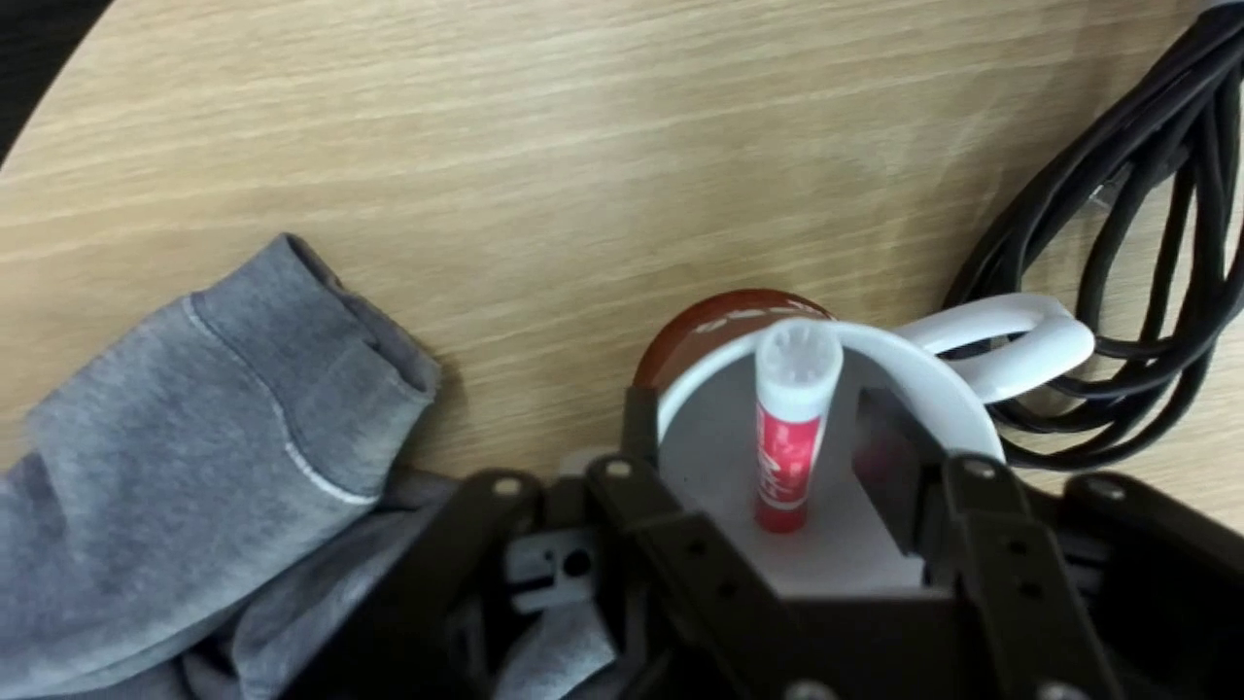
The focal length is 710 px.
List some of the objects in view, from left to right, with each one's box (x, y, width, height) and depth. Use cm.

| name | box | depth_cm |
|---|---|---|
| gray sweatshirt | [0, 235, 452, 465] | 22.2 |
| black cable | [944, 4, 300, 467] | 21.5 |

